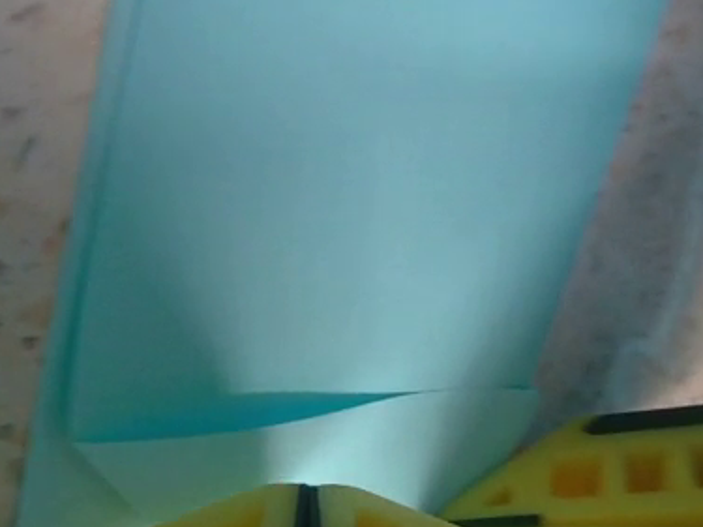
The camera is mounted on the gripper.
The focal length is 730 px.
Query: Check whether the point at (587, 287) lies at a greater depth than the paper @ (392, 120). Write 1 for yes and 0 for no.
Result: 1
